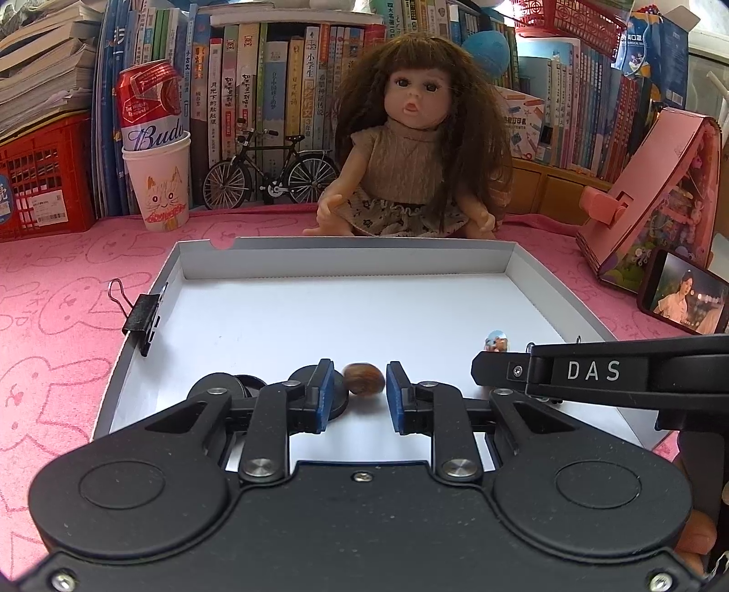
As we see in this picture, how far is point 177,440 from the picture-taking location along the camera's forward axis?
0.205ft

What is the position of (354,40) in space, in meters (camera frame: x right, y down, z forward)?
(-0.010, -0.299, 0.334)

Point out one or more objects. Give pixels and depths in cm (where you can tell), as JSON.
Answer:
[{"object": "pink cloth", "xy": [54, 319]}, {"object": "small brown nut", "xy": [362, 380], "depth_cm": 16.2}, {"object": "white box", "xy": [346, 262], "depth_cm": 27.3}, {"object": "doll", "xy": [409, 150], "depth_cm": 32.3}]

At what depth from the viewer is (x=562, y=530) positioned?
0.122 feet

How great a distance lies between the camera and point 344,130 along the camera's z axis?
33.7 centimetres

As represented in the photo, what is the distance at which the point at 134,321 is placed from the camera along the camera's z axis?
0.505 ft

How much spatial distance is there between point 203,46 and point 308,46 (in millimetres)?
128

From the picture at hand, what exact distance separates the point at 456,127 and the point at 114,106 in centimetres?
38.6

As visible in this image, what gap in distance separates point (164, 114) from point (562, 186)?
53.6 centimetres

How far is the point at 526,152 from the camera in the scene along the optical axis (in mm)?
427

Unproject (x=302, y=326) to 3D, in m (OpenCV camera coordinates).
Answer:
(-0.039, 0.026, 0.222)

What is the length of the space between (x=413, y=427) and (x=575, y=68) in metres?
0.57

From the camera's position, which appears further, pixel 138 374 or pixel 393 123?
pixel 393 123

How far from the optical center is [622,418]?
170 mm

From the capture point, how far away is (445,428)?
7.6 cm

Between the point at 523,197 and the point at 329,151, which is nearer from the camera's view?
the point at 329,151

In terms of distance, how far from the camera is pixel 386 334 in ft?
0.74

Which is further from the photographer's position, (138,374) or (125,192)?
(125,192)
